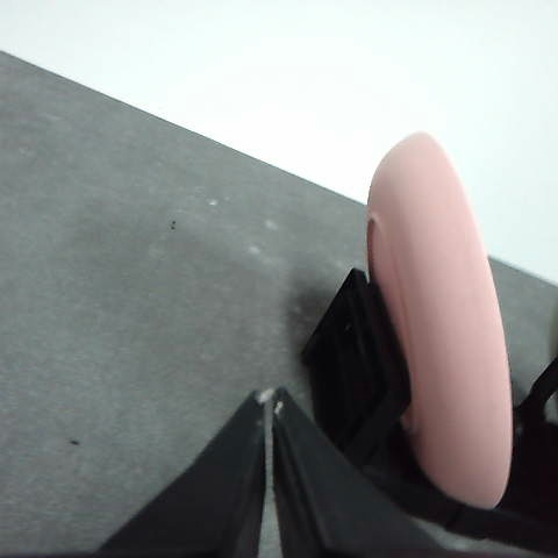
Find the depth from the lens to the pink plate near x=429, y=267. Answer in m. 0.216 meters
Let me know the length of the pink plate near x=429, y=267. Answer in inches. 6.9 inches
